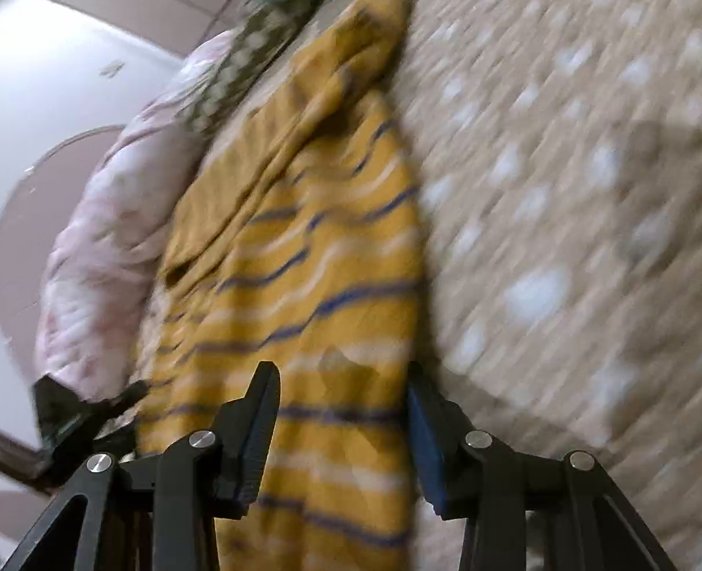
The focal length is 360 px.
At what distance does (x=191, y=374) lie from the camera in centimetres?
20.4

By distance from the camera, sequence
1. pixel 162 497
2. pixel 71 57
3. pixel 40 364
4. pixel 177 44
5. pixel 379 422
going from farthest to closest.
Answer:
1. pixel 177 44
2. pixel 71 57
3. pixel 40 364
4. pixel 379 422
5. pixel 162 497

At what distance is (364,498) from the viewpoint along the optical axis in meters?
0.103

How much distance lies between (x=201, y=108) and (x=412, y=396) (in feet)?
2.444

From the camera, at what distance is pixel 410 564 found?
85 millimetres

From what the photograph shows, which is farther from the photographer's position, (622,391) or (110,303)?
(110,303)

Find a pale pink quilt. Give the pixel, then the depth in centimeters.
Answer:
(105,238), 59.2 centimeters

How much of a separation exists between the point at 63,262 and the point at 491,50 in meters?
0.812

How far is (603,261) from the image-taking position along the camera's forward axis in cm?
7.8

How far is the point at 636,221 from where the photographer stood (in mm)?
72

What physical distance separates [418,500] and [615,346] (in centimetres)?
7.3

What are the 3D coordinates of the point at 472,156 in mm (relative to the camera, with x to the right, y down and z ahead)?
(48, -50, 126)

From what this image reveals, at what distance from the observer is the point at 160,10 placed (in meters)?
1.525

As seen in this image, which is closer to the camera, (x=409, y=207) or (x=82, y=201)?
(x=409, y=207)

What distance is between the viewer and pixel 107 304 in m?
0.605

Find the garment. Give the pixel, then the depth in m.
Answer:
(301, 284), 0.172 m

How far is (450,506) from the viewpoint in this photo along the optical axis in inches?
2.44

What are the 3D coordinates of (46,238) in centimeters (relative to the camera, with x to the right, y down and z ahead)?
(-128.7, -19.3, 108.9)

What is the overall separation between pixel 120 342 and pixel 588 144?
78.4 centimetres
